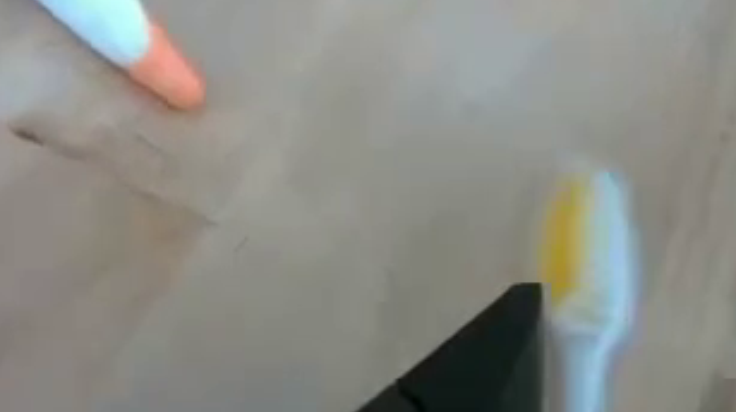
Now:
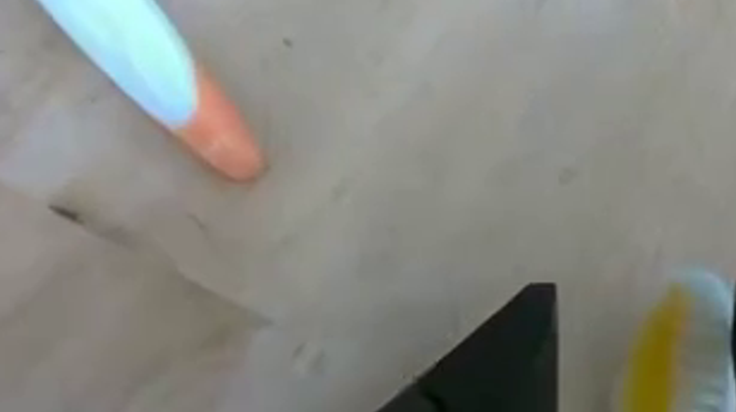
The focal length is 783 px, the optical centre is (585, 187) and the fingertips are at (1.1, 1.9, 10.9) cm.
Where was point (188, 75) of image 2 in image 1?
[141, 25]
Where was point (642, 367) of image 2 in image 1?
[546, 251]
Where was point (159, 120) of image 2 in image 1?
[112, 61]
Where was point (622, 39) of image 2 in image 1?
[513, 9]
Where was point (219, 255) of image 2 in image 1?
[167, 168]
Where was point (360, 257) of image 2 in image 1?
[293, 170]
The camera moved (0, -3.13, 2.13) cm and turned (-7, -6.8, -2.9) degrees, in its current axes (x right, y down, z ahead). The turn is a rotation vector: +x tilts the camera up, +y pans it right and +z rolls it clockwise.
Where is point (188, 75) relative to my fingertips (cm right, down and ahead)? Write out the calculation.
In image 1: (141, 25)
Lens distortion: small
Corrected for the turn = (141, 25) rotated by (7, 6.8, 2.9) degrees = (255, -85)
Shift in y = -85 - 75 = -160 px
Pixels from centre = -85 - 187 = -272 px
Depth = (focal length × move down - pixels from centre × move ahead) / shift = (783 × (-3.13) - (-272) × 2.13) / (-160) = (-2450.79 - (-579.36)) / (-160) = -1871.43 / (-160) = 11.7 cm
Right of the camera = (x - centre x) × depth / focal length = (188 - 585) × 11.7 / 783 = -5.9 cm
Down from the camera = (y - centre y) × depth / focal length = (75 - 187) × 11.7 / 783 = -1.7 cm
Offset = (right, down, depth) - fingertips = (-5.9, -1.7, 11.7) - (1.1, 1.9, 10.9) = (-7.0, -3.6, 0.8) cm
Would the fingertips close on that exact spot? no
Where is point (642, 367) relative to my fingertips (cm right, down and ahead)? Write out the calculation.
In image 1: (546, 251)
Lens distortion: small
Corrected for the turn = (546, 251) rotated by (7, 6.8, 2.9) degrees = (638, 155)
Shift in y = 155 - 367 = -212 px
Pixels from centre = 155 - 187 = -32 px
Depth = (focal length × move down - pixels from centre × move ahead) / shift = (783 × (-3.13) - (-32) × 2.13) / (-212) = (-2450.79 - (-68.16)) / (-212) = -2382.63 / (-212) = 11.2 cm
Right of the camera = (x - centre x) × depth / focal length = (642 - 585) × 11.2 / 783 = 0.8 cm
Down from the camera = (y - centre y) × depth / focal length = (367 - 187) × 11.2 / 783 = 2.6 cm
Offset = (right, down, depth) - fingertips = (0.8, 2.6, 11.2) - (1.1, 1.9, 10.9) = (-0.3, 0.7, 0.3) cm
Would the fingertips close on that exact spot? yes
